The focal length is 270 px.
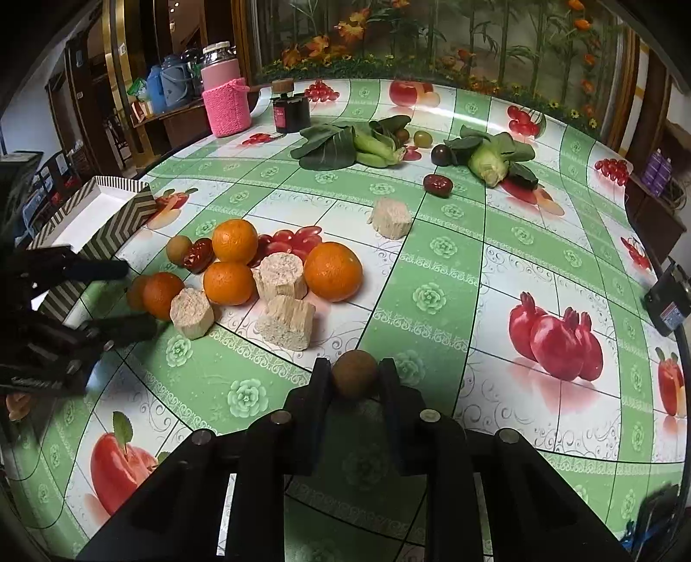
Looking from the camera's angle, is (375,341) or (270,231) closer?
(375,341)

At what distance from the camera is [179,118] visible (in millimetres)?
1011

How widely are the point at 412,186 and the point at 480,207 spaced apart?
0.225ft

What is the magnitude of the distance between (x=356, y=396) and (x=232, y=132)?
476 millimetres

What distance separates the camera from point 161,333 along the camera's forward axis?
0.141 metres

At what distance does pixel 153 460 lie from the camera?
0.091m

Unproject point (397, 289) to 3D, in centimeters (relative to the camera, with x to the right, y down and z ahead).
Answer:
(2.7, -0.5, 16.0)

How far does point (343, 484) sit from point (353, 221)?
175 mm

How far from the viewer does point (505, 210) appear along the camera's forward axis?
0.713 feet

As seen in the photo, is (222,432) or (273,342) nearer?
(222,432)

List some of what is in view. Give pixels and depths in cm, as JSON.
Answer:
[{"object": "dark jar", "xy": [290, 108], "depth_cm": 31.5}, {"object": "pink knitted jar", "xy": [226, 100], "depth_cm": 31.7}, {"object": "tabletop", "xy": [436, 260], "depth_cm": 17.5}]

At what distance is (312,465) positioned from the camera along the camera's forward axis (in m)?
0.060

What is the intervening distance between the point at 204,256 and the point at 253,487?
6.44 inches

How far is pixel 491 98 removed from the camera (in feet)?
0.961

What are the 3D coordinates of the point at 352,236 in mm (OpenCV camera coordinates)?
(0, -44, 189)

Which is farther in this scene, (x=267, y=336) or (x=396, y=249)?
(x=396, y=249)

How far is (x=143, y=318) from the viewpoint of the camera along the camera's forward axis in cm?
12.6

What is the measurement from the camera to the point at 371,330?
0.143 m
